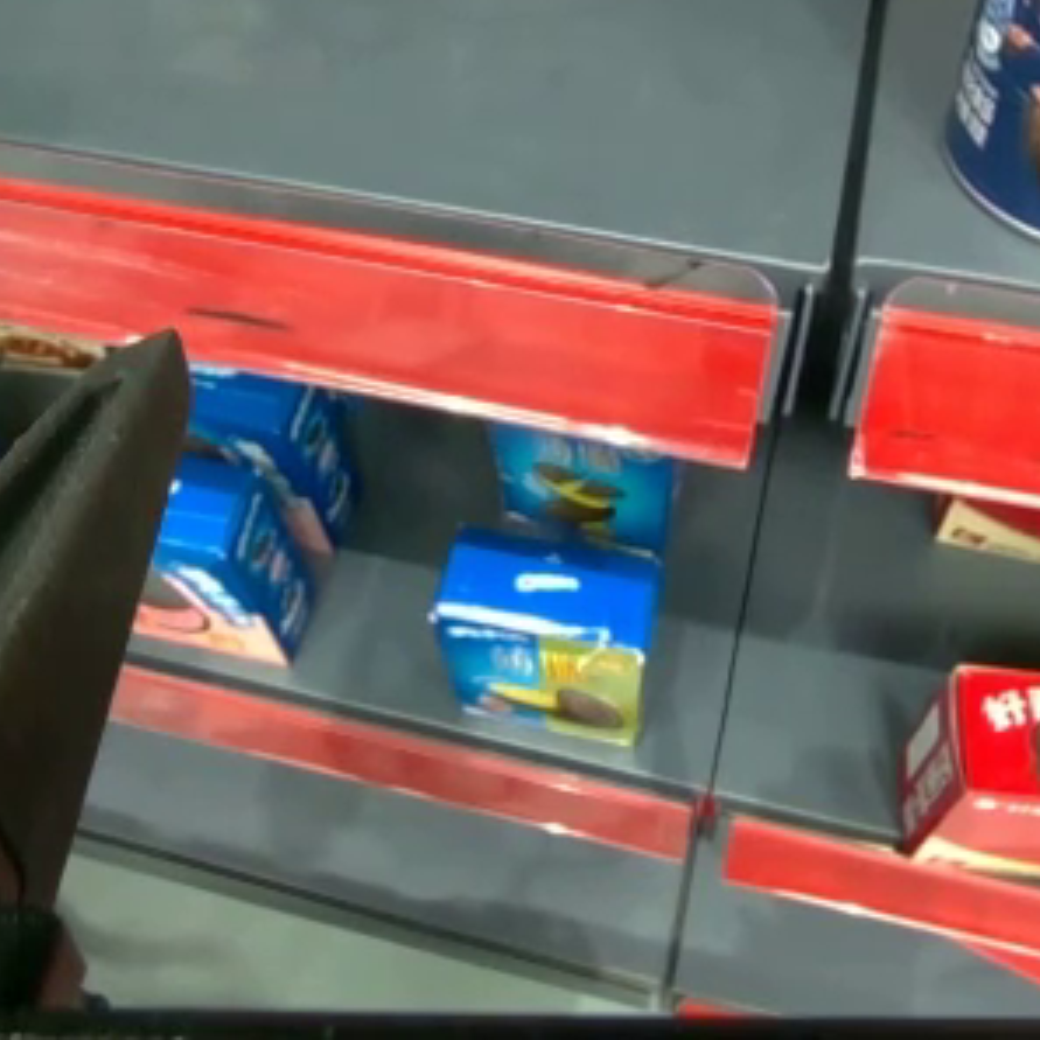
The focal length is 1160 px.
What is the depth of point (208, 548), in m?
0.519
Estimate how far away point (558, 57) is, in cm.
29.7
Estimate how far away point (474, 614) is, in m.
0.515
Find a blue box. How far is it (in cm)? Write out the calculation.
Pixel: (548, 604)
Opposite edges: (431, 618), (649, 650)
Size in the image = √((649 − 431)² + (650 − 618)²) = 220 px
Actual size ≈ 9.9 cm
Distance from the camera = focal length × actual size ÷ size in the image = 1160 × 9.9 ÷ 220 = 52.2 cm
